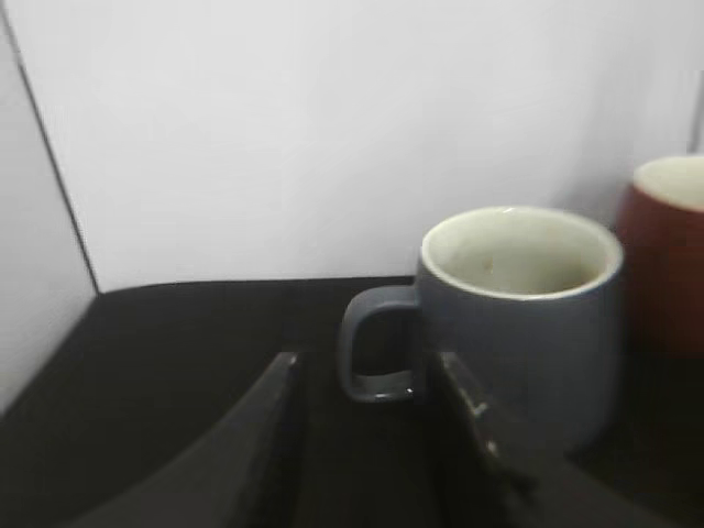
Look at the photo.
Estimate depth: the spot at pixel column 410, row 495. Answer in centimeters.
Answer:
21.7 cm
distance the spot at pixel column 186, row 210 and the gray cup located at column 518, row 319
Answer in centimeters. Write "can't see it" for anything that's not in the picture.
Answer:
24.8 cm
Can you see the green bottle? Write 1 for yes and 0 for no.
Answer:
0
